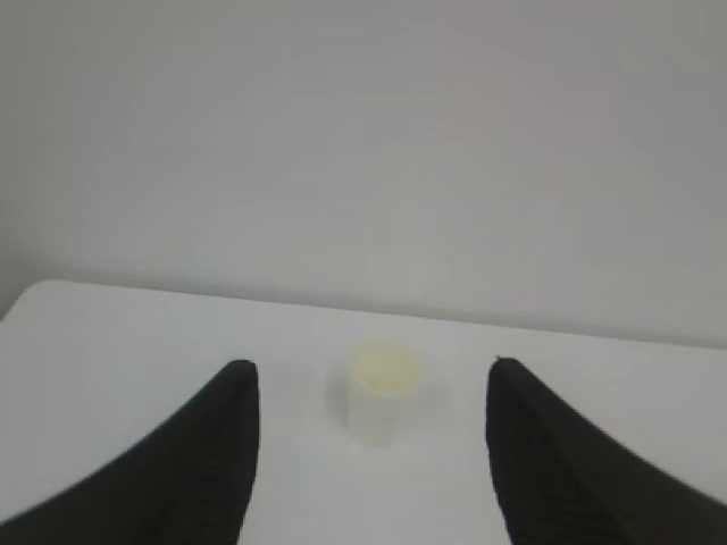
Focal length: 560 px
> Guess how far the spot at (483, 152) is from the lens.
24.1 in from the camera.
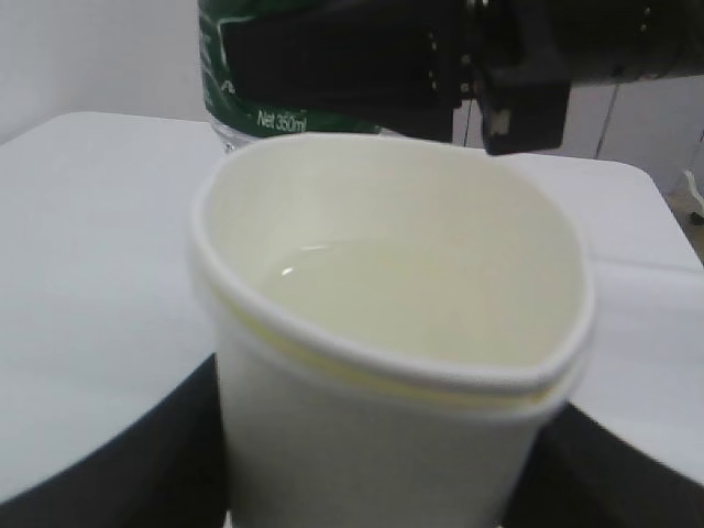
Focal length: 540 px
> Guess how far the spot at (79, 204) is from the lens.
15.9 in from the camera.
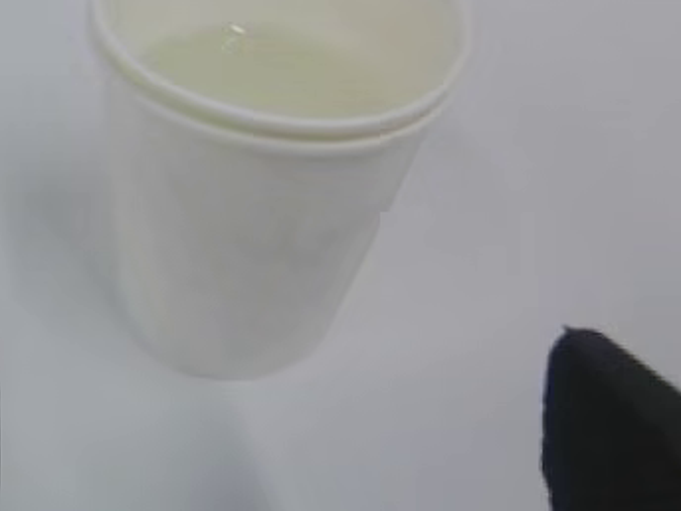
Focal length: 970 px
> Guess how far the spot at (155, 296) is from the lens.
8.1 in from the camera.
